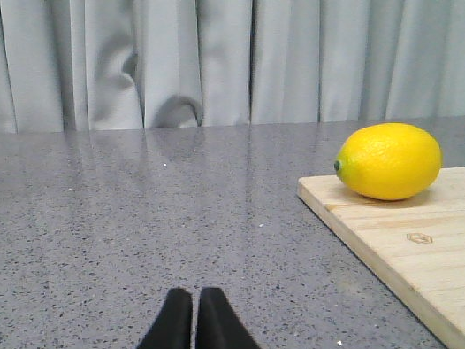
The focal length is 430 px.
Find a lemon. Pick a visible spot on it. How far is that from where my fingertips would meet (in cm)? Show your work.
Where the fingertips would meet: pixel (194, 318), depth ≈ 11.6 cm
Lemon: pixel (388, 161), depth ≈ 33.6 cm
Forward = object depth - fingertip depth = 33.6 - 11.6 = 22.0 cm
Right of the fingertips ≈ 14.8 cm
Down from the fingertips ≈ -5.8 cm
Total distance = √(forward² + right² + down²) = √(22.0² + 14.8² + (-5.8)²) = 27.1 cm
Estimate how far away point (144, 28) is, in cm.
67.7
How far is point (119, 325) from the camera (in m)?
0.25
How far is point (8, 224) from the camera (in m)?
0.38
